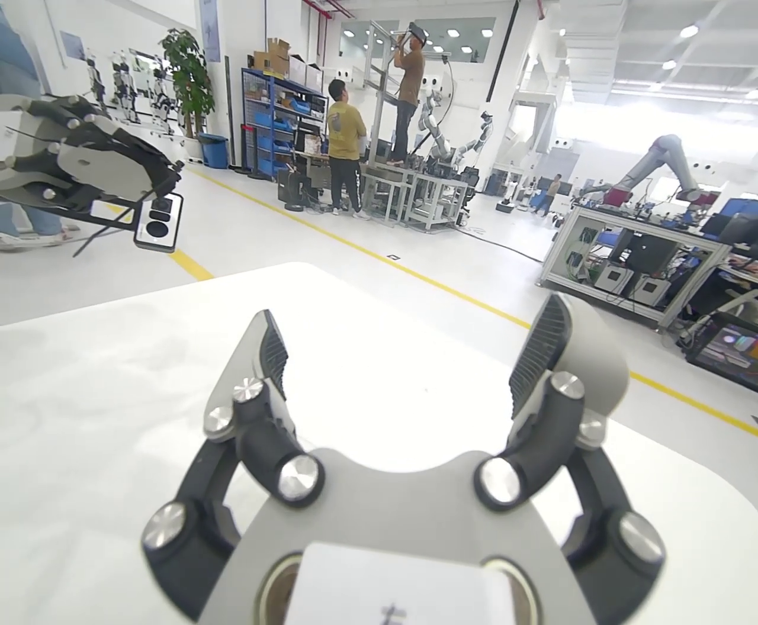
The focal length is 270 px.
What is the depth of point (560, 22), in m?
4.53
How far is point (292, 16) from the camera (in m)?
4.14
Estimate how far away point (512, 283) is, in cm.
303.3
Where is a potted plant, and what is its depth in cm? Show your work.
Pixel: (193, 87)
Edge pixels: (174, 85), (208, 75)
Size in pixels = √((208 − 174)² + (85 − 75)²) = 35 px
Real size ≈ 54.4 cm
Depth = focal length × real size ÷ size in pixels = 270 × 54.4 ÷ 35 = 419.7 cm
